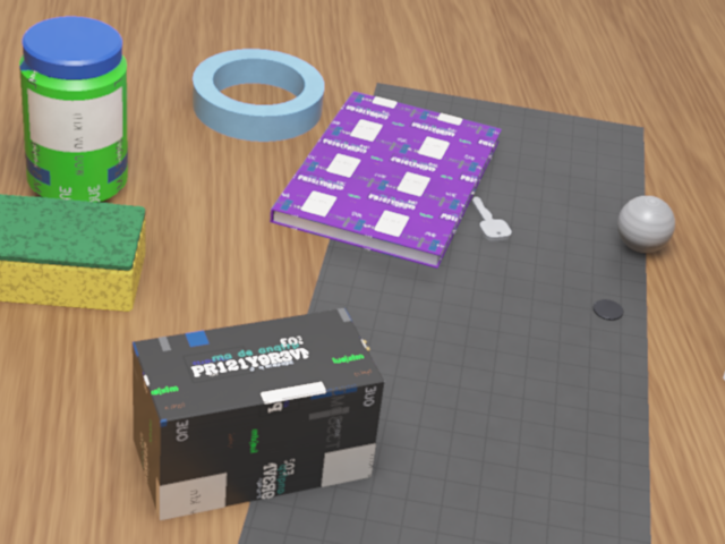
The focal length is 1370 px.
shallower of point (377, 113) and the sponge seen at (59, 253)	sponge seen at (59, 253)
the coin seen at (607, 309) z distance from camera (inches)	38.0
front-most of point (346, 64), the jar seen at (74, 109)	jar seen at (74, 109)
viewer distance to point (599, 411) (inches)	34.8
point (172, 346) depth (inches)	30.6
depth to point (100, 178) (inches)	39.1
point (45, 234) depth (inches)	35.8
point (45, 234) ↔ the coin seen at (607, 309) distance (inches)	15.4
